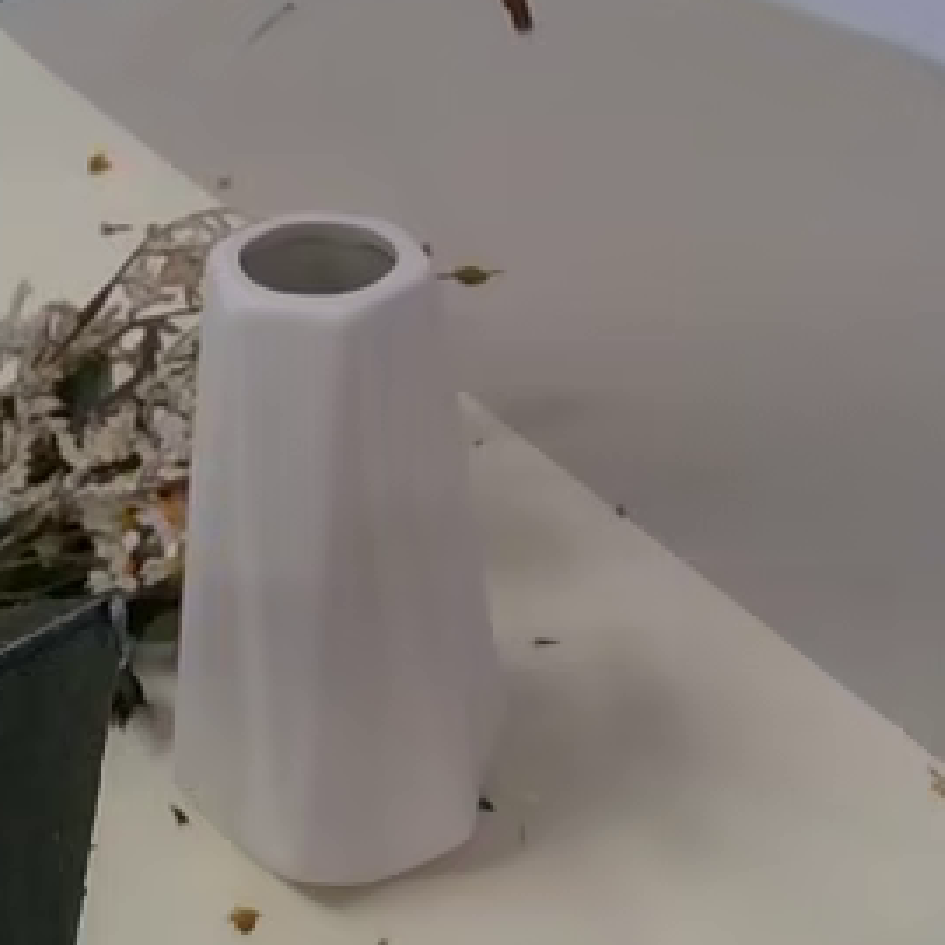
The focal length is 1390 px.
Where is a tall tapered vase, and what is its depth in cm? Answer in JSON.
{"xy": [337, 663], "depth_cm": 27.9}
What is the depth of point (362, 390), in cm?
25.1
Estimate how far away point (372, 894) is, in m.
0.32
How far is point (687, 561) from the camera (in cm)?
41.3
